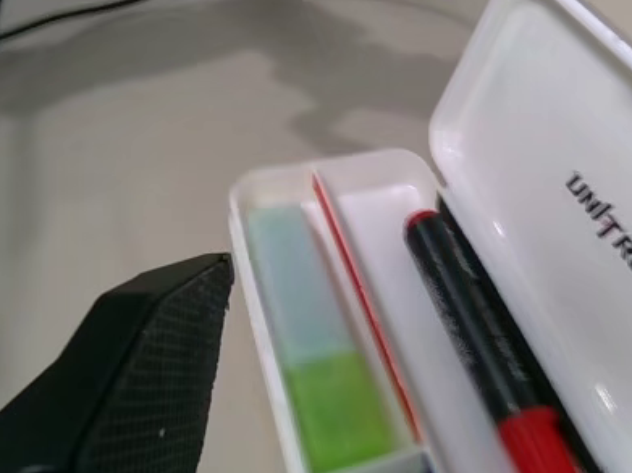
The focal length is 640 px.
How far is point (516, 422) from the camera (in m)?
0.199
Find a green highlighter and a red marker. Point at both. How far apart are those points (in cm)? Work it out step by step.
Green highlighter: pixel (333, 394), depth ≈ 21.2 cm
Red marker: pixel (527, 423), depth ≈ 19.8 cm
Offset across the image ≈ 6.2 cm
Depth offset = 21.2 - 19.8 = 1.4 cm
Straight-line distance = √(offset across the image² + depth offset²) = √(6.2² + 1.4²) = 6.4 cm
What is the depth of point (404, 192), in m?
0.298
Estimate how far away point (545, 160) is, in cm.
23.3
